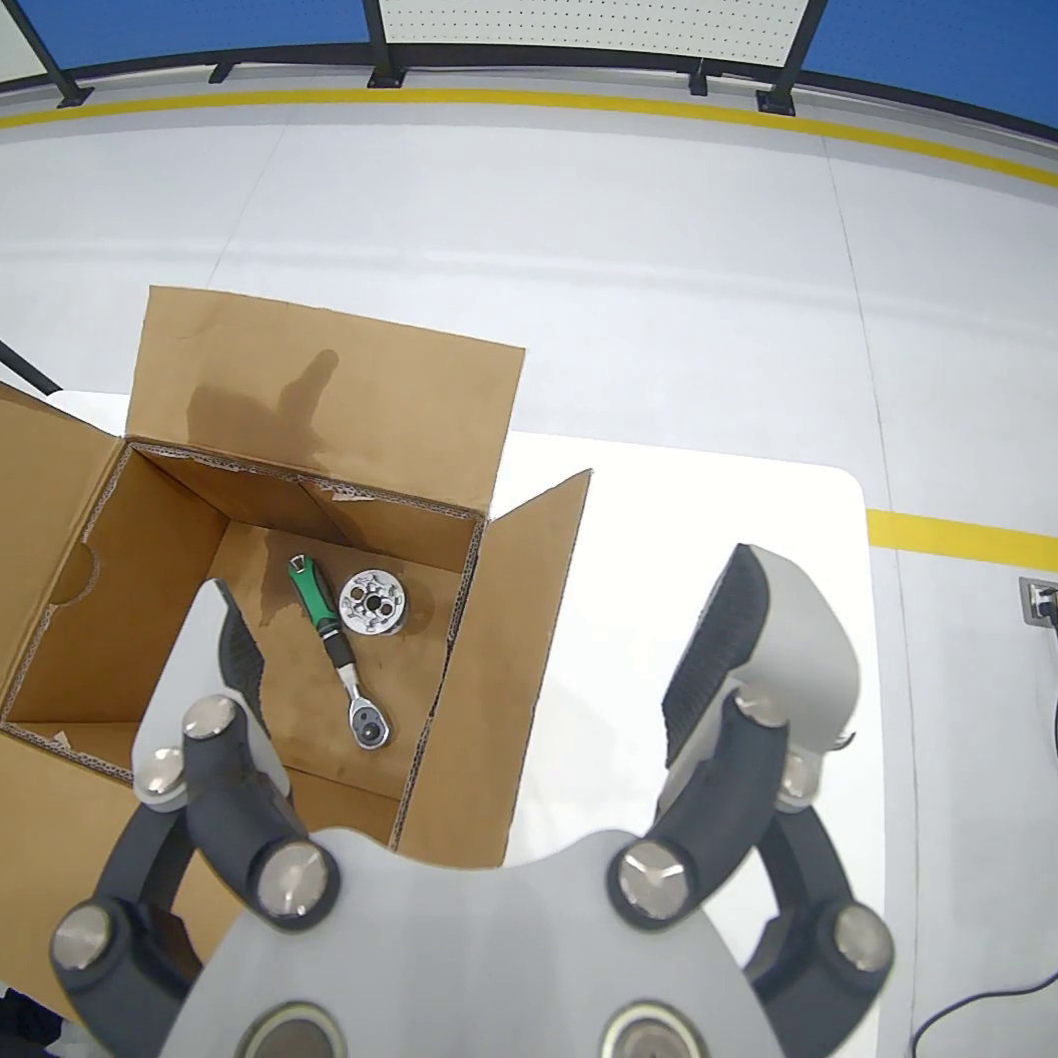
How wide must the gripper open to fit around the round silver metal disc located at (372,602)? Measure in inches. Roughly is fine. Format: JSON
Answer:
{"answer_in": 2}
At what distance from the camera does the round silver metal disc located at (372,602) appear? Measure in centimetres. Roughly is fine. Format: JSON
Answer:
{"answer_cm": 43}
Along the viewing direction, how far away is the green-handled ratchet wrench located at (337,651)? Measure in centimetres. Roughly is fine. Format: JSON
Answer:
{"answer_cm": 45}
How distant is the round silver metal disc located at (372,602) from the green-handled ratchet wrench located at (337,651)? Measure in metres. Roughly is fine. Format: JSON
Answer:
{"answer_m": 0.06}
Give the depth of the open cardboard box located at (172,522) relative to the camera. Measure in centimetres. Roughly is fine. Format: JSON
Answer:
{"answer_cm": 44}
